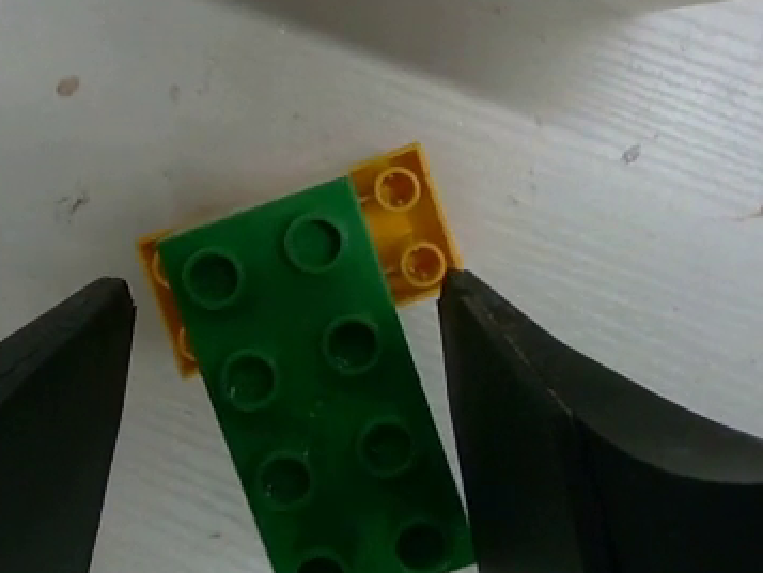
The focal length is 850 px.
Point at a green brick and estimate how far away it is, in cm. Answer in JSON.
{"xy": [321, 413], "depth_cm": 12.9}
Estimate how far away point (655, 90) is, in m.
0.191
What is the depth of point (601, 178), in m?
0.192
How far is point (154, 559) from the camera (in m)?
0.198
